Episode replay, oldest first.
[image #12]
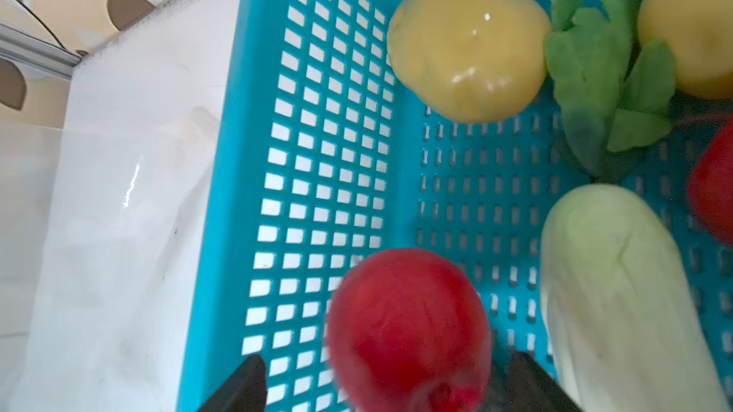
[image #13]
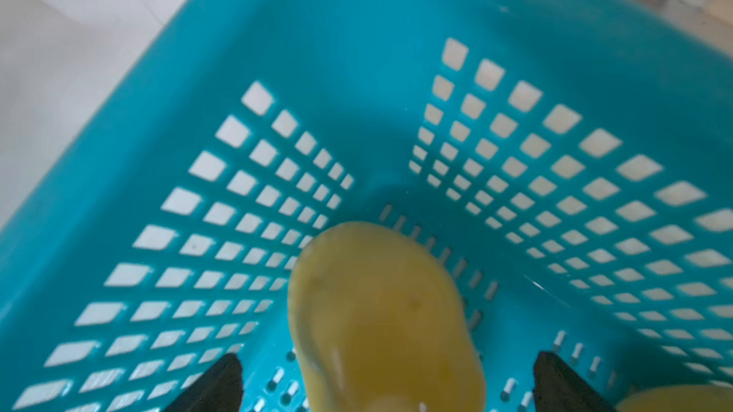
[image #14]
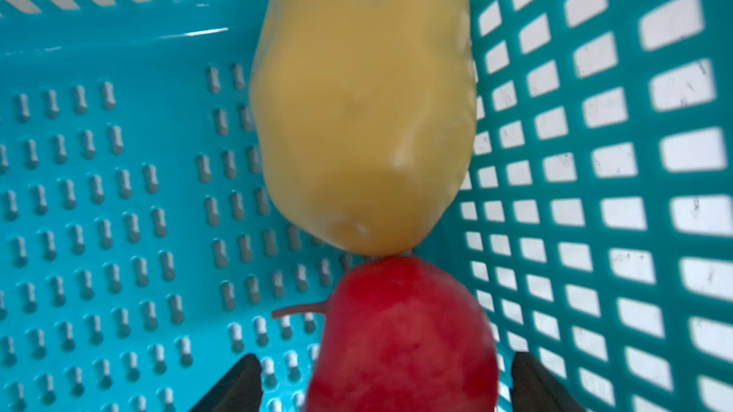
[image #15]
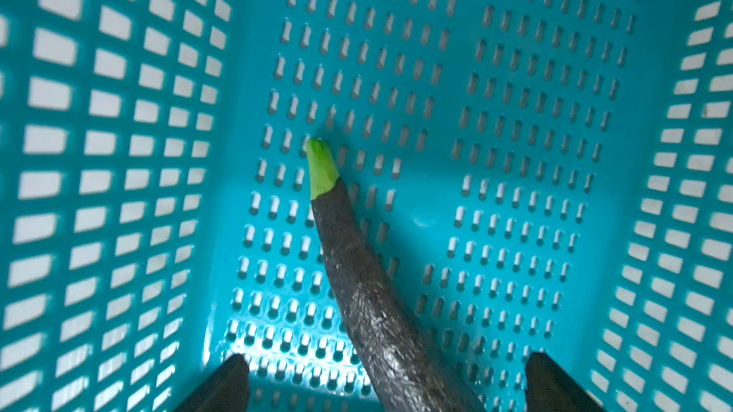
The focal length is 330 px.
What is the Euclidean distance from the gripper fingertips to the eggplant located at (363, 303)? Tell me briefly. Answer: Around 45mm, I'd say.
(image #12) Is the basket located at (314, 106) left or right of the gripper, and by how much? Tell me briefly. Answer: Something like 34mm left.
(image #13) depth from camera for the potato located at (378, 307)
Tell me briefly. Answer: Depth: 111mm.
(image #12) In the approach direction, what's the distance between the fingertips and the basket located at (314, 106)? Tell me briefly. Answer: Looks like 98mm.
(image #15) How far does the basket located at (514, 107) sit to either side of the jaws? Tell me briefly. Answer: For the basket located at (514, 107): 65mm right.
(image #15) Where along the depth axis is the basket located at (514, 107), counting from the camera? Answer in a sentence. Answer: It's roughly 161mm from the lens.
